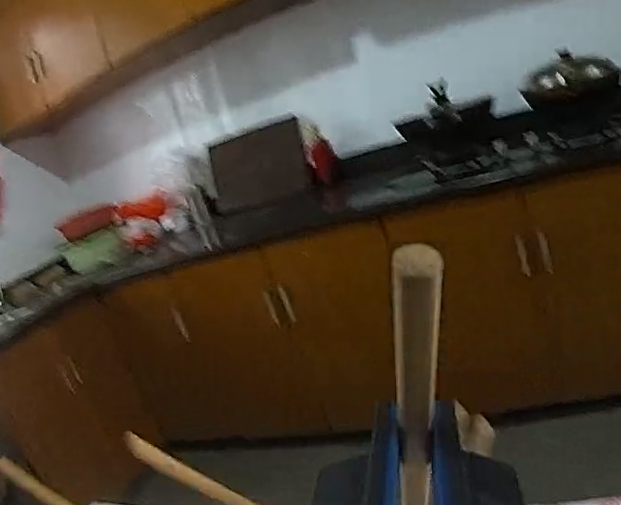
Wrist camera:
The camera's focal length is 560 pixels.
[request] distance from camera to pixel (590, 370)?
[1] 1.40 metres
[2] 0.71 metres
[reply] [1]
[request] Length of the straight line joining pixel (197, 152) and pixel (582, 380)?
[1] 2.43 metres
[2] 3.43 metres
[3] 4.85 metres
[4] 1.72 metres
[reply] [4]
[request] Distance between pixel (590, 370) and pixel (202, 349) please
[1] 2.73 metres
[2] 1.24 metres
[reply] [2]
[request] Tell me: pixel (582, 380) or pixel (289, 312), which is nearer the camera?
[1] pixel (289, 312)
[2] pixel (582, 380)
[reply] [2]
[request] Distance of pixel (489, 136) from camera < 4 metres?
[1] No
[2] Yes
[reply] [2]
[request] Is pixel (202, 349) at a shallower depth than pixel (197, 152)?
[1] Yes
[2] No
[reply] [1]
